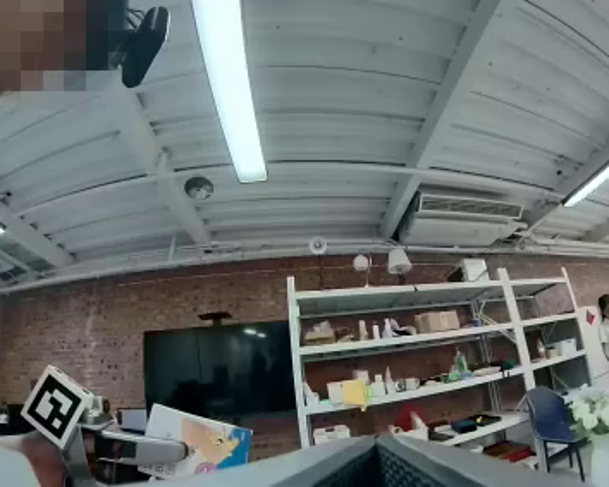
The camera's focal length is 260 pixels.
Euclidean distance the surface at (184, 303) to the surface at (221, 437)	2.63 m
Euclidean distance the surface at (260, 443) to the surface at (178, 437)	2.28 m
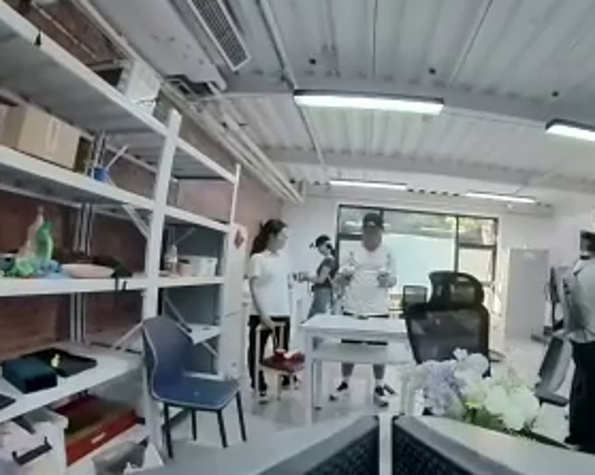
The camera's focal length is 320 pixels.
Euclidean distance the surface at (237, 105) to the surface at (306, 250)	2.65 m
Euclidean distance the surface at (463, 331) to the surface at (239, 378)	2.33 m
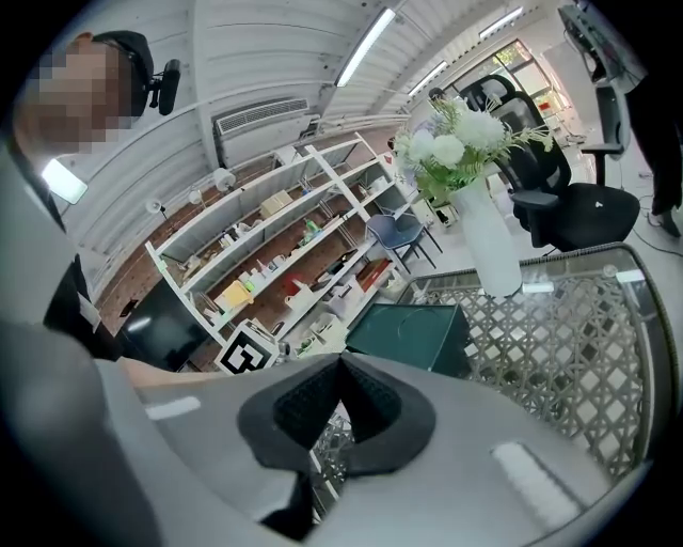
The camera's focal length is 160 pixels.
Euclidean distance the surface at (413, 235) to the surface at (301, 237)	1.42 m
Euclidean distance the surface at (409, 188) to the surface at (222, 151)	2.75 m
